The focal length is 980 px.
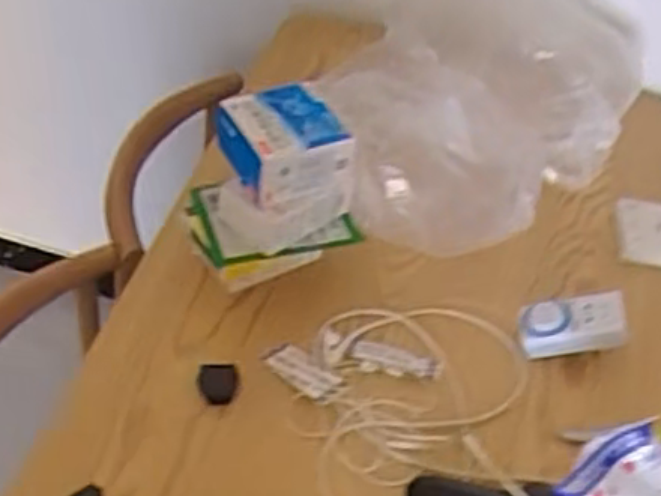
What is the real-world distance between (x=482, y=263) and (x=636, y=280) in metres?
0.165

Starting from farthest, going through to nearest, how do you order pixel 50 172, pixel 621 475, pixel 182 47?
pixel 50 172 → pixel 182 47 → pixel 621 475

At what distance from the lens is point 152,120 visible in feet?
4.118

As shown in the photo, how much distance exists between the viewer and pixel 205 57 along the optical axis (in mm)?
1207

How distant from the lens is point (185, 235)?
3.147 ft

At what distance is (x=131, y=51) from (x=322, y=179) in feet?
1.414

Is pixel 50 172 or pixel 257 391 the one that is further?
pixel 50 172

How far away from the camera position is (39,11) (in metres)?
1.218

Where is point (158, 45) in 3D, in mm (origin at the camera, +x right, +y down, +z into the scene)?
(-207, -241, 1199)

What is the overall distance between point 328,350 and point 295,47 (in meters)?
0.515

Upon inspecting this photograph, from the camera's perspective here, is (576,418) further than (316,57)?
No

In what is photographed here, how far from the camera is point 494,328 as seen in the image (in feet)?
3.173

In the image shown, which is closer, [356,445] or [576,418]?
[356,445]

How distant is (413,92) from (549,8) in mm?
300

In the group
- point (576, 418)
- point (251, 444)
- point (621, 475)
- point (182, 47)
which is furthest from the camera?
point (182, 47)

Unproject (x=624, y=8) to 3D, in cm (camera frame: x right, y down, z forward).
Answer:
(34.5, -28.0, 120.5)

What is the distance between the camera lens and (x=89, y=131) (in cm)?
142.8

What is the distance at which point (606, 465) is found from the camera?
0.763 metres

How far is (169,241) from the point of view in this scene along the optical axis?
3.179 ft

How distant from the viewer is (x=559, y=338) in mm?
926

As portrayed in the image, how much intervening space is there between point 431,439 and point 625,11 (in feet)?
2.048

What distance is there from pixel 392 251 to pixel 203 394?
0.900 feet

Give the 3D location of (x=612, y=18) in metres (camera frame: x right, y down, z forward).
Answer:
(0.337, -0.272, 1.224)
